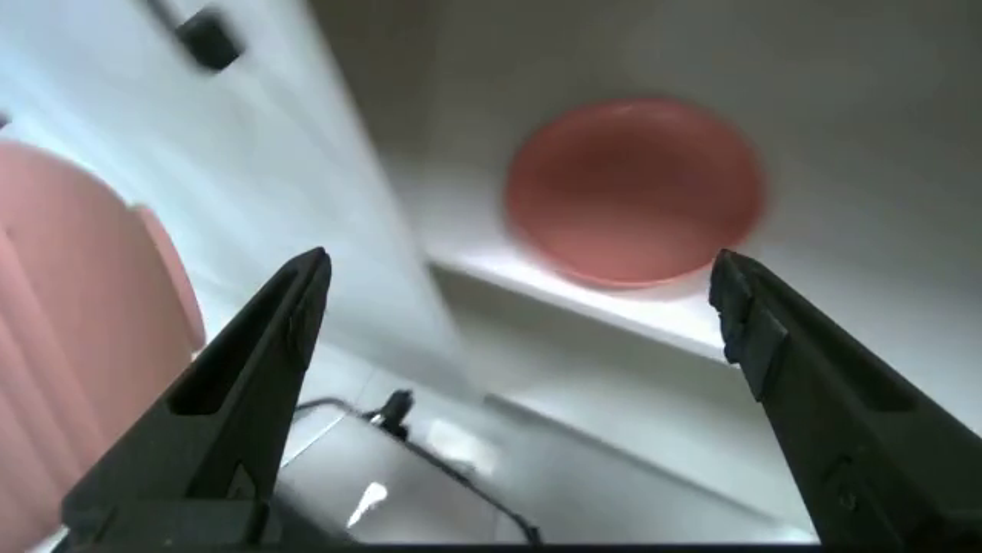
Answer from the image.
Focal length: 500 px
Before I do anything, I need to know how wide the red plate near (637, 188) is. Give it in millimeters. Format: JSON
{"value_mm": 176}
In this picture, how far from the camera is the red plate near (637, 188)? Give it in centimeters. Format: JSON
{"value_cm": 35.3}
